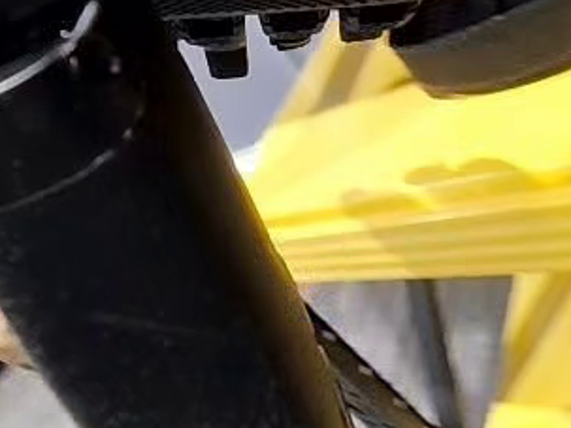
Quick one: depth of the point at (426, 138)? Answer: Looks like 0.313 metres.
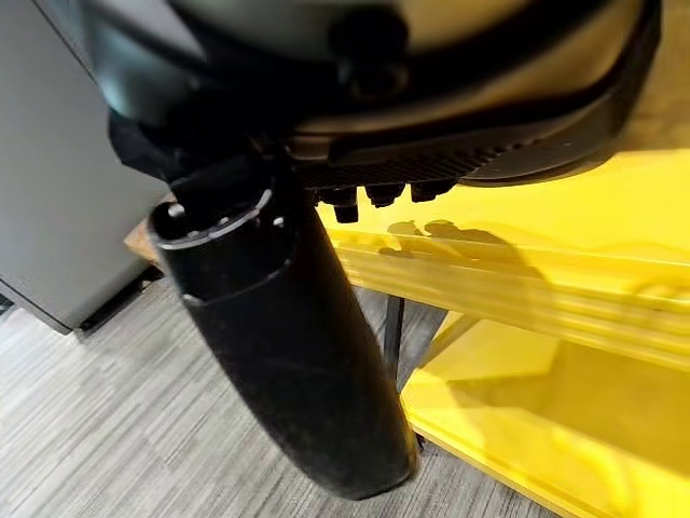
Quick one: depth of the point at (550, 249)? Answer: Looks like 0.161 metres.
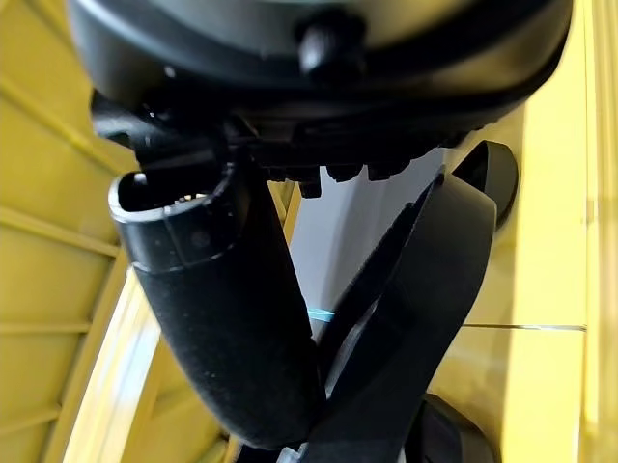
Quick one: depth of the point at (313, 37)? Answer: Looks like 0.044 metres.
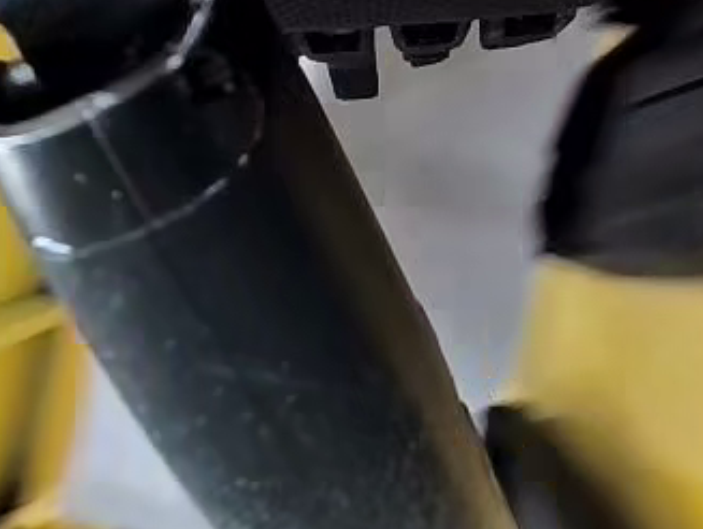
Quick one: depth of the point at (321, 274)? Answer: Looks like 0.054 metres.
